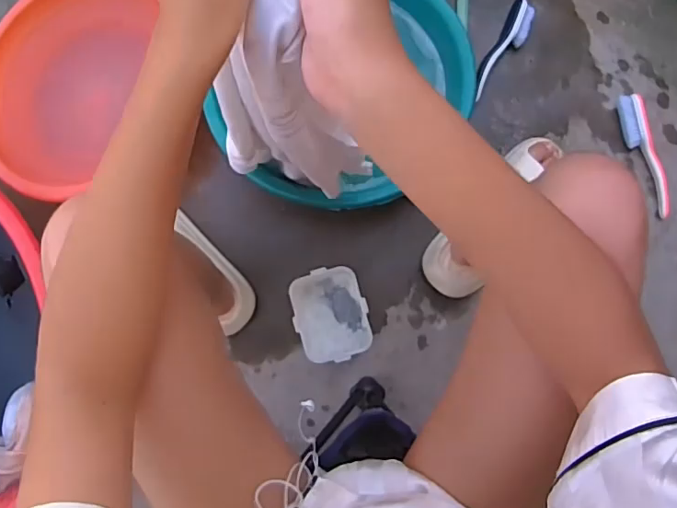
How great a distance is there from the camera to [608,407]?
0.270 meters

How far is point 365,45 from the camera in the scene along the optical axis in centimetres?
22.7

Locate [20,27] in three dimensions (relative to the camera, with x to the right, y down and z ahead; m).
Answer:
(-0.481, -0.330, 0.708)

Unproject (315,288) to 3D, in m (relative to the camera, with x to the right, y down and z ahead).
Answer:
(-0.032, 0.049, 0.788)

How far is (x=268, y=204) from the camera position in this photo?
2.684ft

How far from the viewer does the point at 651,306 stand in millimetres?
771

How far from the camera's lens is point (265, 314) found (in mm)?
793

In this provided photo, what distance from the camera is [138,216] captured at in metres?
0.265

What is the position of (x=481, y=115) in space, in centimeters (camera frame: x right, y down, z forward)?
(21.6, -20.0, 80.8)

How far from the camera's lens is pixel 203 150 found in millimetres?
828

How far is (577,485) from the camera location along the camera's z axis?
26.6 centimetres

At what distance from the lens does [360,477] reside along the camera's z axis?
0.499 meters
